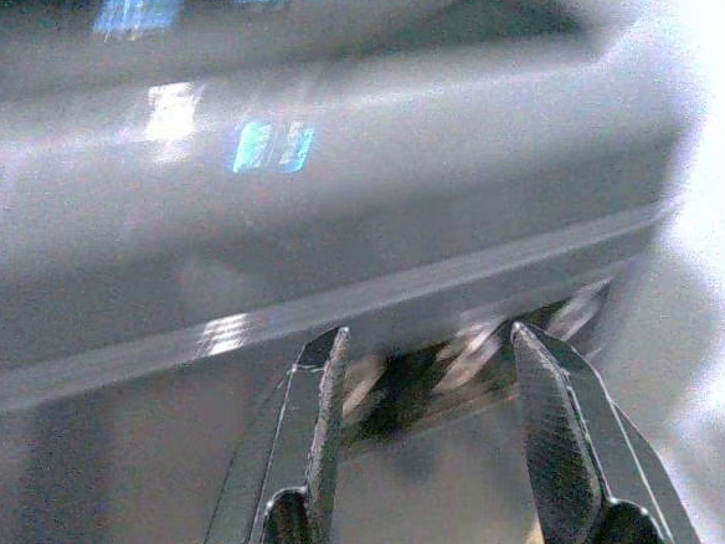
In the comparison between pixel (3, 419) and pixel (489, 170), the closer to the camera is pixel (3, 419).
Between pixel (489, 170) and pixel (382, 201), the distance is three centimetres.
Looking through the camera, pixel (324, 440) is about eight centimetres away.
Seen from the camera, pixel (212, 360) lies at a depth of fourteen centimetres.
